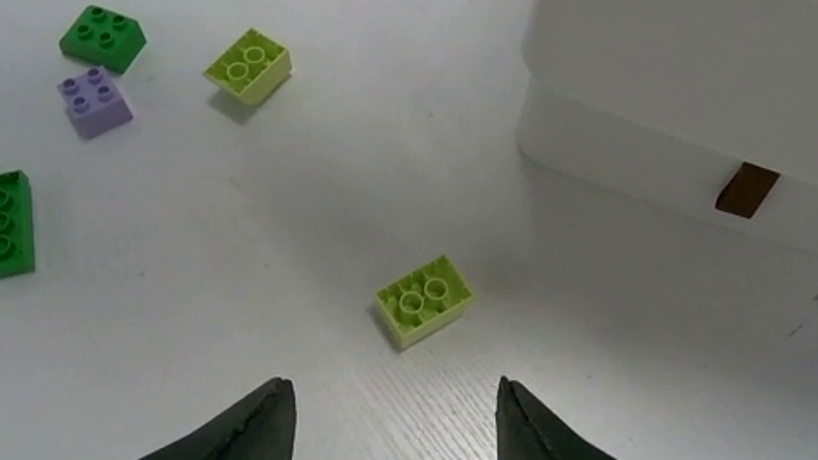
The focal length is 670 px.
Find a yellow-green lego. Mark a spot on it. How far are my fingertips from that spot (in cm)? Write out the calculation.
Where the fingertips would meet: pixel (394, 396), depth ≈ 14.9 cm
Yellow-green lego: pixel (425, 299), depth ≈ 37.2 cm
Forward = object depth - fingertip depth = 37.2 - 14.9 = 22.3 cm
Right of the fingertips ≈ 0.7 cm
Down from the fingertips ≈ -2.9 cm
Total distance = sqrt(forward^2 + right^2 + down^2) = sqrt(22.3^2 + 0.7^2 + (-2.9)^2) = 22.5 cm
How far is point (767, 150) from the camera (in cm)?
24.6
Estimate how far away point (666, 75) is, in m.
0.235
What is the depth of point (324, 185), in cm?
41.6
